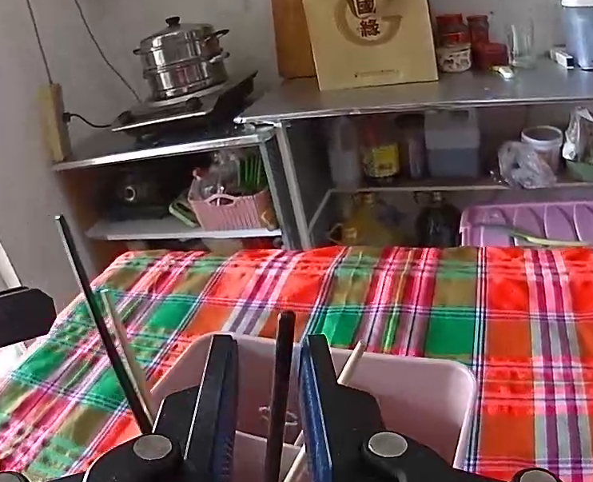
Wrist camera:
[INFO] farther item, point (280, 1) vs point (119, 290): point (280, 1)
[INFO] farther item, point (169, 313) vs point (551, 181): point (551, 181)
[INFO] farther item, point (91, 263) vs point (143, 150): point (91, 263)
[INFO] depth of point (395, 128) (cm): 141
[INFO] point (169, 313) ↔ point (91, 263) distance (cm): 115
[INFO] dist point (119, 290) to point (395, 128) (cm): 105
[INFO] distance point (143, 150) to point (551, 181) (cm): 112
